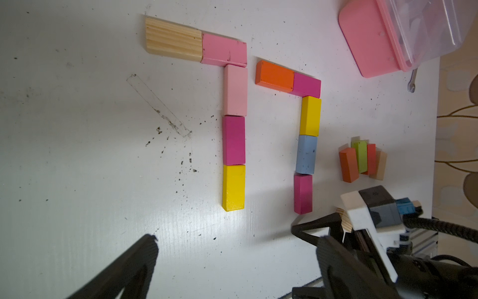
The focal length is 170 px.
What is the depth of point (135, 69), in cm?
18.5
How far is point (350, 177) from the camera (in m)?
0.327
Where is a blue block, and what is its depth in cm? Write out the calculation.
Position in the image: (307, 141)
Edge pixels: (297, 153), (315, 155)
Size in the image = √((315 - 297)² + (155 - 153)²) = 18 px
Physical size ≈ 3.2 cm
Depth = focal length · physical size / size in the image = 170 · 3.2 / 18 = 30.2 cm
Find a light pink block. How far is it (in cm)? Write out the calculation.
Position in the image: (224, 51)
Edge pixels: (202, 48), (246, 55)
Size in the image = √((246 - 202)² + (55 - 48)²) = 45 px
Physical size ≈ 5.8 cm
Depth = focal length · physical size / size in the image = 170 · 5.8 / 45 = 21.9 cm
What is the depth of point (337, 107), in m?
0.324
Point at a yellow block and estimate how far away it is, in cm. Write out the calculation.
Position in the image: (234, 171)
Edge pixels: (223, 187), (244, 188)
Size in the image = √((244 - 223)² + (188 - 187)²) = 21 px
Physical size ≈ 3.0 cm
Depth = focal length · physical size / size in the image = 170 · 3.0 / 21 = 24.3 cm
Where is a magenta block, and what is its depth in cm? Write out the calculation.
Position in the image: (302, 180)
Edge pixels: (303, 174), (303, 213)
Size in the image = 213 - 174 = 39 px
Physical size ≈ 6.2 cm
Depth = focal length · physical size / size in the image = 170 · 6.2 / 39 = 27.0 cm
